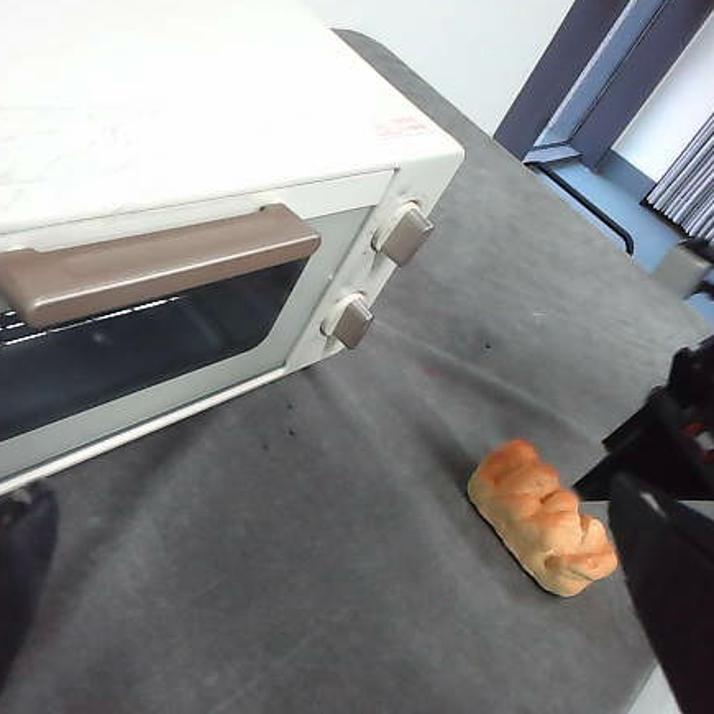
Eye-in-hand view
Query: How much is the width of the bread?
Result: 59mm
